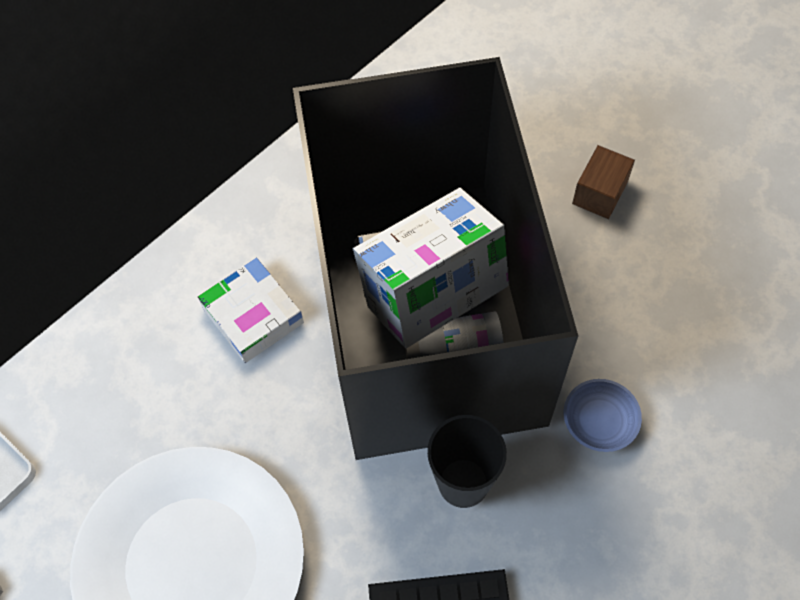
<question>nearer the camera? the bowl seen at (602, 415) or the box seen at (433, 266)</question>
<answer>Comparing how far the bowl seen at (602, 415) and the box seen at (433, 266) are from the camera, the nearer is the box.</answer>
<question>i need the depth for the spot at pixel (243, 475)</question>
<answer>The distance between the lens and the spot at pixel (243, 475) is 38.5in.</answer>
<question>How far off is the block seen at (603, 181) from whoever took this picture?</question>
<answer>Looking through the camera, the block seen at (603, 181) is about 42.9in away.</answer>
<question>Give me the range from the camera to the spot at pixel (464, 345).</question>
<answer>The distance from the camera to the spot at pixel (464, 345) comes out to 39.7in.</answer>
<question>Does the bottle seen at (459, 336) fall at a range of less than 100in from the camera?</question>
<answer>yes</answer>
<question>Is the spot at pixel (390, 433) out past 20in from the camera?</question>
<answer>yes</answer>
<question>I'd like the distance from the camera to the spot at pixel (438, 159).</question>
<answer>Seen from the camera, the spot at pixel (438, 159) lies at a depth of 42.3in.</answer>
